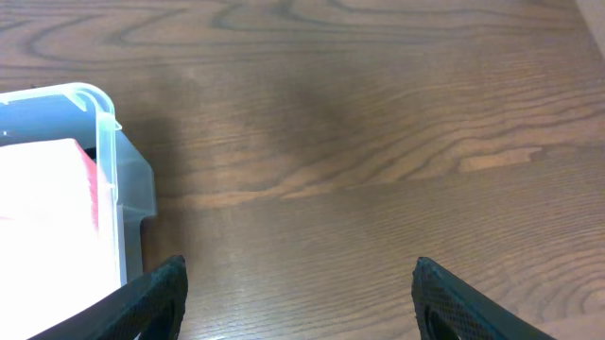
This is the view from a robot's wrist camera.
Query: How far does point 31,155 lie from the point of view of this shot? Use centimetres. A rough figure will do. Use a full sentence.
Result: The distance between the lens and point 31,155 is 22 centimetres.
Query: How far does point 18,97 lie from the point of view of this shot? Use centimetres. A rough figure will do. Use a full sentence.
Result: The distance between the lens and point 18,97 is 23 centimetres.
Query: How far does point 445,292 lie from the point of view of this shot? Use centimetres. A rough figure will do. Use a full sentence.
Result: The distance between the lens and point 445,292 is 7 centimetres.
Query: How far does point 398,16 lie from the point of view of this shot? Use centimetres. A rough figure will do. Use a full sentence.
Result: The distance between the lens and point 398,16 is 45 centimetres.
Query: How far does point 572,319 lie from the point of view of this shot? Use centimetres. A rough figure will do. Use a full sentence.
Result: The distance between the lens and point 572,319 is 34 centimetres.
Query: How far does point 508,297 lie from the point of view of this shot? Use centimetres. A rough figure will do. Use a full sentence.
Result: The distance between the lens and point 508,297 is 34 centimetres.
